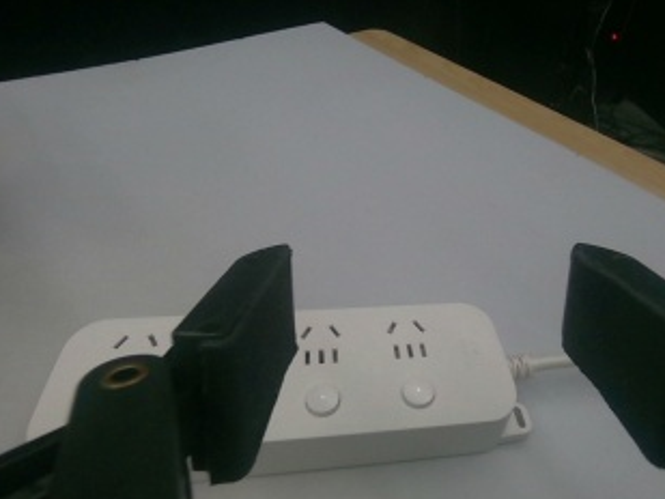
What depth does the camera see point (330,371) at?
Answer: The picture puts point (330,371) at a depth of 21.4 cm.
Which is the more distant of point (224,302) and point (414,119)?
Answer: Between point (224,302) and point (414,119), the more distant from the lens is point (414,119).
Point (39,76) vs point (638,33), which is nearer the lens?
Answer: Between point (638,33) and point (39,76), the nearer to the camera turns out to be point (39,76).
How far does point (321,108) lie from the point of view of this shot?
Answer: The distance between the lens and point (321,108) is 46.6 cm.
